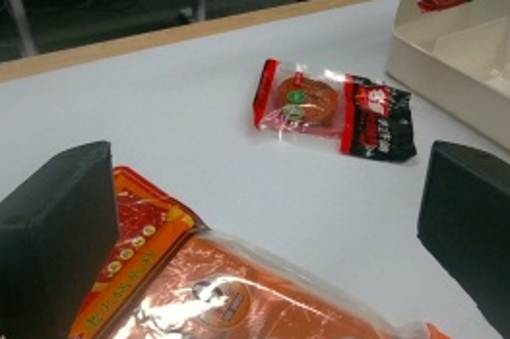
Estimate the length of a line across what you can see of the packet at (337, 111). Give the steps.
Real span ≈ 15.3 cm
Opposite edges: (256, 91), (412, 130)
Apparent span = √((412 − 256)² + (130 − 91)²) = 161 px
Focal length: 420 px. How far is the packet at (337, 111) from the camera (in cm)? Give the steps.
Distance from the camera = focal length × real span / apparent span = 420 × 15.3 / 161 = 39.9 cm
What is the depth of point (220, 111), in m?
0.41
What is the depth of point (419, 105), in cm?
44.0
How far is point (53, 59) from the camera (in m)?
0.47
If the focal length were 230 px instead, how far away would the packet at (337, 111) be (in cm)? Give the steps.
Distance from the camera = focal length × real span / apparent span = 230 × 15.3 / 161 = 21.9 cm
